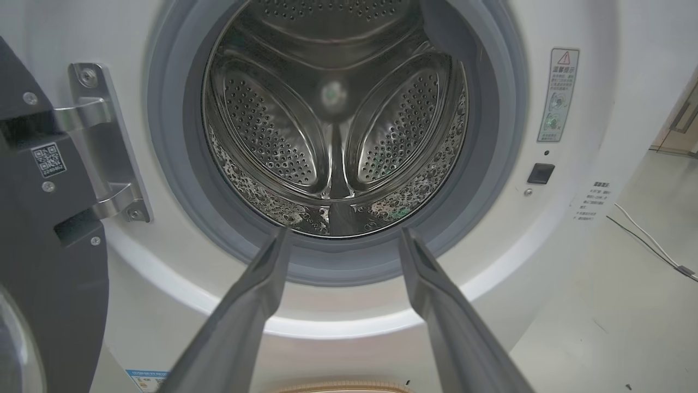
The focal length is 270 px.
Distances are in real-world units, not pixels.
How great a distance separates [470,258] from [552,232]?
91 mm

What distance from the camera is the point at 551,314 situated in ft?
2.546

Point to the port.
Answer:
(343,234)

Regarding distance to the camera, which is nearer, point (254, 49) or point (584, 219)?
point (584, 219)

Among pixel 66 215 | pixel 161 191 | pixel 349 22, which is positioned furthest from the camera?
pixel 349 22

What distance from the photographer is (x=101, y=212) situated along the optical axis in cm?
21.4

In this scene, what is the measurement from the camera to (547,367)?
63.6 cm

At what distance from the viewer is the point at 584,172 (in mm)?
253

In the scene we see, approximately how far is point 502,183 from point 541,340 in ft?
2.237

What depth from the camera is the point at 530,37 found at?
0.206 metres

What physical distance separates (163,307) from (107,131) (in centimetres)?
20.5

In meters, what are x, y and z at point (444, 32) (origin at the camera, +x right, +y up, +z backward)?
(0.083, 0.157, -0.231)

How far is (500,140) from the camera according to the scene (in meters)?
0.243

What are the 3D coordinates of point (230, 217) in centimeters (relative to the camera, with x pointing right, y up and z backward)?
(-12.7, -0.8, -28.3)

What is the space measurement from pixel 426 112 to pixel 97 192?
550 mm

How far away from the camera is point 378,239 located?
0.312 metres

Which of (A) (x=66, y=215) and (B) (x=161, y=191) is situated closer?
(A) (x=66, y=215)

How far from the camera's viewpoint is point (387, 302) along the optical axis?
35.2 centimetres

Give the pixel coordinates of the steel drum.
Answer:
[338,125]
